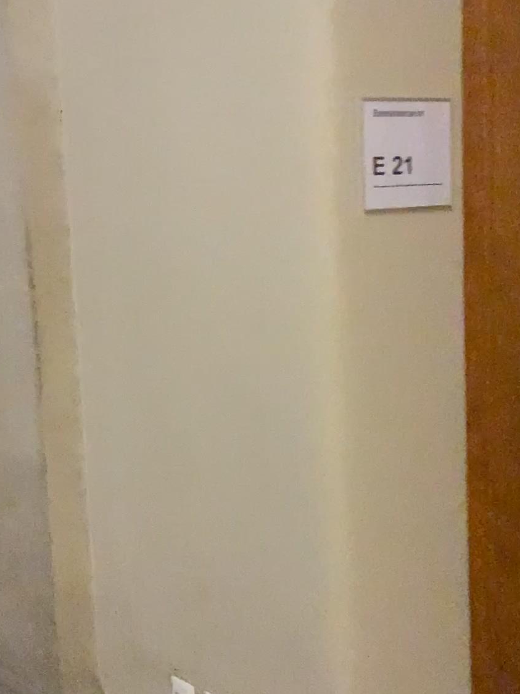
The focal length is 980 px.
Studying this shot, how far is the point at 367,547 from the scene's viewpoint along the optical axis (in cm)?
196

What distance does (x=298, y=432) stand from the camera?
1.99m

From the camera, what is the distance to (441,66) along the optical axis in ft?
6.27

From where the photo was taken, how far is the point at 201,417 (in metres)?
2.23

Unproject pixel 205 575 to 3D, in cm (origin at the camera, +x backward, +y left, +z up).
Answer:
(-229, 13, -53)

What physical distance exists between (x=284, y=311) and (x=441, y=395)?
14.8 inches

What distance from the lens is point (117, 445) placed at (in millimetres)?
2491

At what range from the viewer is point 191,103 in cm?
210

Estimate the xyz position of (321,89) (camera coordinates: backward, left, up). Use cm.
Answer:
(-184, -12, 49)

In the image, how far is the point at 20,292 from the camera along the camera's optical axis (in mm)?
2499

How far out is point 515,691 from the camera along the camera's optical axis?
6.83 ft

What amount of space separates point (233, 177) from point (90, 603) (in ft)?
4.11

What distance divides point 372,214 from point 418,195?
0.11m

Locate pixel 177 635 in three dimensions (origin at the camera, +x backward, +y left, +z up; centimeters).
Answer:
(-240, 20, -70)

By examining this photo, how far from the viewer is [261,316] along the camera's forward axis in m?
2.02
